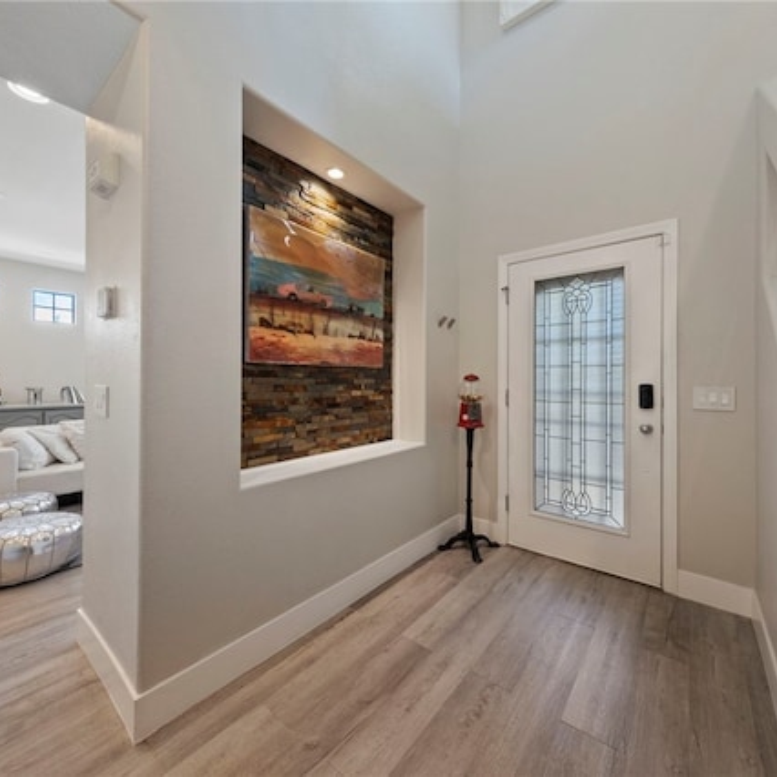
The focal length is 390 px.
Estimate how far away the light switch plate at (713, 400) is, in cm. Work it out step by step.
Edge pixels: (692, 399), (735, 399)
Physical span ≈ 25.0 cm
Span in pixels = 735 − 692 = 43 px
Distance = focal length × physical span / span in pixels = 390 × 25.0 / 43 = 226.7 cm
